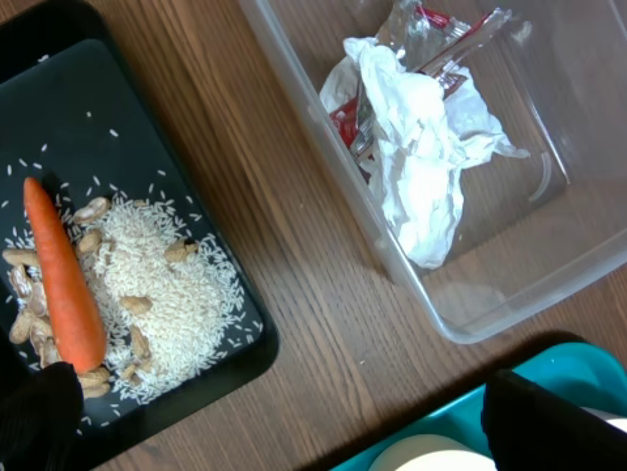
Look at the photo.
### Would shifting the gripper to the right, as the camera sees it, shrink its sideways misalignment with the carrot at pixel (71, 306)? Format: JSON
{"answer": "no"}

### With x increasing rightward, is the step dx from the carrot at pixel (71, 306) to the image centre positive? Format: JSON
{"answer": "yes"}

